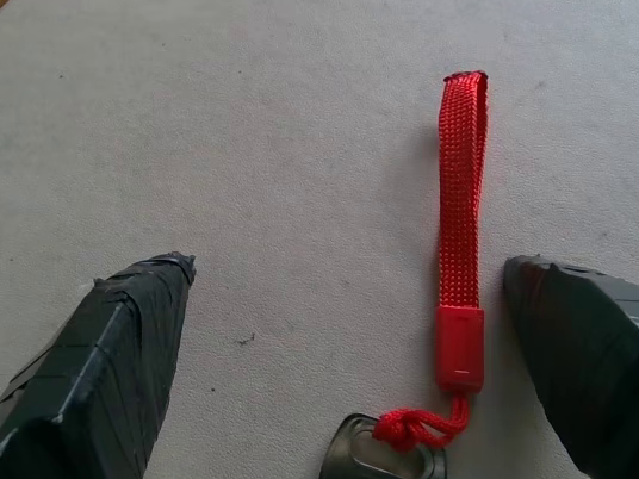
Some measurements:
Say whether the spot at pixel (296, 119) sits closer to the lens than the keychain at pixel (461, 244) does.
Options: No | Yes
No
